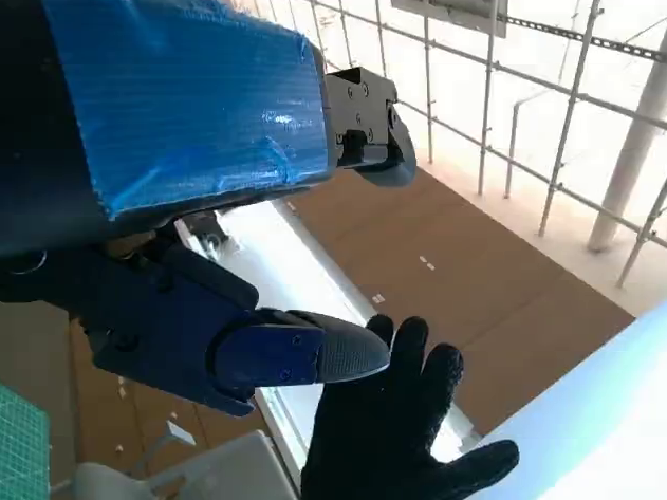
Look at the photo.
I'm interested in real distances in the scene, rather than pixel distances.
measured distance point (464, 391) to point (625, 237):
1.38 metres
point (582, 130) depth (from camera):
2.34 metres
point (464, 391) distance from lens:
1.76 metres
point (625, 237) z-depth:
2.29 metres
